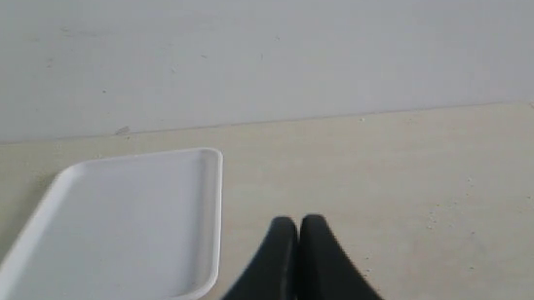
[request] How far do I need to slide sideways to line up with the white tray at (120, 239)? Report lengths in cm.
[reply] 17.1 to the left
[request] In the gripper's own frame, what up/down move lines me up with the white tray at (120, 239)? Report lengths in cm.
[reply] 19.8 down
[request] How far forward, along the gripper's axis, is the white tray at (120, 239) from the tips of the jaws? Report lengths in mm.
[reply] 300
